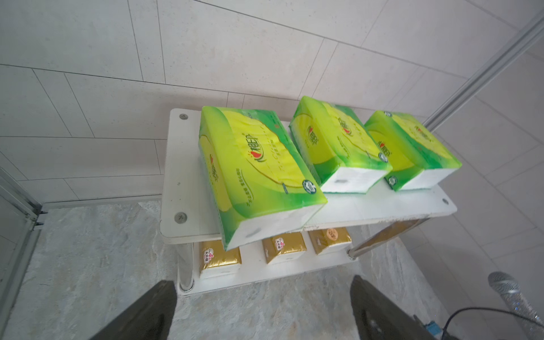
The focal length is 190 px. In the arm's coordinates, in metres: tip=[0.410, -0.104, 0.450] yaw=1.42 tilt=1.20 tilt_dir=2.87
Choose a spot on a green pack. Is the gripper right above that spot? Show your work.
Green pack: pixel (422, 161)
Spot straight below the gripper: (207, 338)
Gap right in the picture ≈ 0.260 m
Gap up in the picture ≈ 0.183 m
Picture right, in the arm's axes = (cos(yaw), sin(yaw)) = (cos(1.42), sin(1.42)) = (0.150, 0.989)
Picture up, in the arm's axes = (-sin(yaw), cos(yaw)) = (-0.989, 0.150)
Move = gap right * picture right + gap up * picture up = 0.260 * (0.150, 0.989) + 0.183 * (-0.989, 0.150) = (-0.142, 0.285) m
New position = tip + move = (0.410, -0.104) + (-0.142, 0.285) = (0.268, 0.181) m
Length of the move = sqrt((-0.142)^2 + 0.285^2) = 0.318 m
Lined up (within 0.02 m)? 0.318 >= 0.02, so no
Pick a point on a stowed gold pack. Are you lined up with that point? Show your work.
Stowed gold pack: pixel (284, 247)
Spot straight below the gripper: (207, 338)
Gap right in the picture ≈ 0.133 m
Gap up in the picture ≈ 0.147 m
Picture right, in the arm's axes = (cos(yaw), sin(yaw)) = (cos(1.42), sin(1.42)) = (0.150, 0.989)
Picture up, in the arm's axes = (-sin(yaw), cos(yaw)) = (-0.989, 0.150)
Move = gap right * picture right + gap up * picture up = 0.133 * (0.150, 0.989) + 0.147 * (-0.989, 0.150) = (-0.125, 0.154) m
New position = tip + move = (0.410, -0.104) + (-0.125, 0.154) = (0.285, 0.050) m
Length of the move = sqrt((-0.125)^2 + 0.154^2) = 0.198 m
Lined up (within 0.02 m)? 0.198 >= 0.02, so no
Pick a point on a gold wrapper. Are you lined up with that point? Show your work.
Gold wrapper: pixel (325, 237)
Spot straight below the gripper: (207, 338)
Gap right in the picture ≈ 0.249 m
Gap up in the picture ≈ 0.183 m
Picture right, in the arm's axes = (cos(yaw), sin(yaw)) = (cos(1.42), sin(1.42)) = (0.150, 0.989)
Picture up, in the arm's axes = (-sin(yaw), cos(yaw)) = (-0.989, 0.150)
Move = gap right * picture right + gap up * picture up = 0.249 * (0.150, 0.989) + 0.183 * (-0.989, 0.150) = (-0.144, 0.274) m
New position = tip + move = (0.410, -0.104) + (-0.144, 0.274) = (0.266, 0.170) m
Length of the move = sqrt((-0.144)^2 + 0.274^2) = 0.310 m
Lined up (within 0.02 m)? 0.310 >= 0.02, so no
